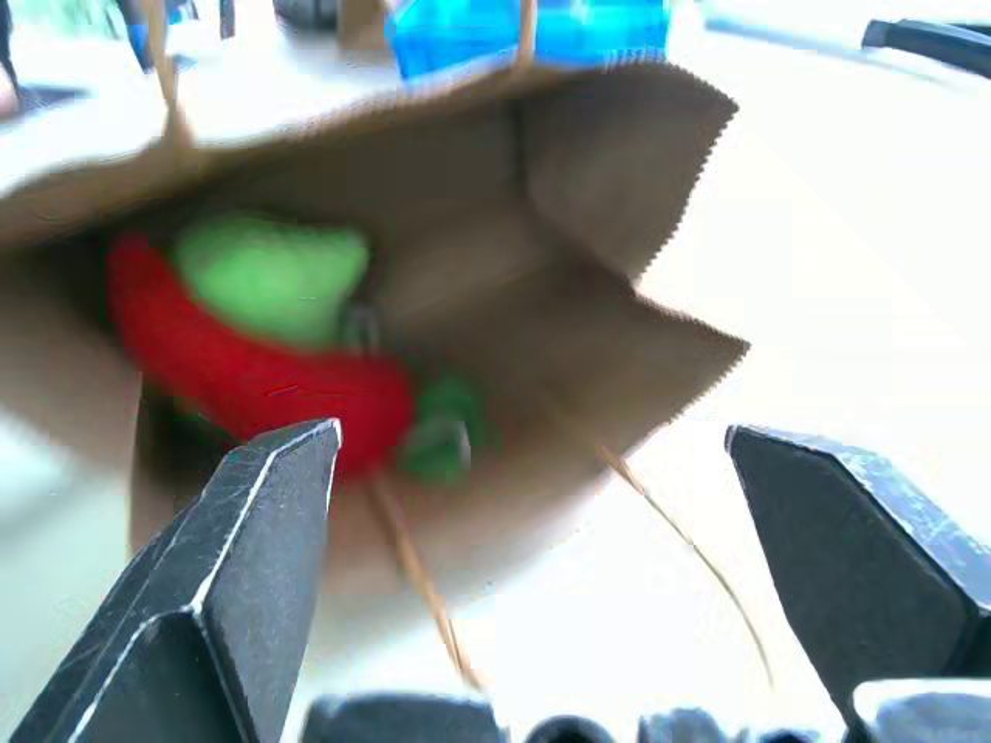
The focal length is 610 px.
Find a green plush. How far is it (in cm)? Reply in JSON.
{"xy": [273, 279], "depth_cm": 21.2}
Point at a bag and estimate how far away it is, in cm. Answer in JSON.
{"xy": [514, 192], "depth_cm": 27.8}
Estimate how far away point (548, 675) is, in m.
0.163
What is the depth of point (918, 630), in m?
0.062
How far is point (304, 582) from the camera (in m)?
0.081
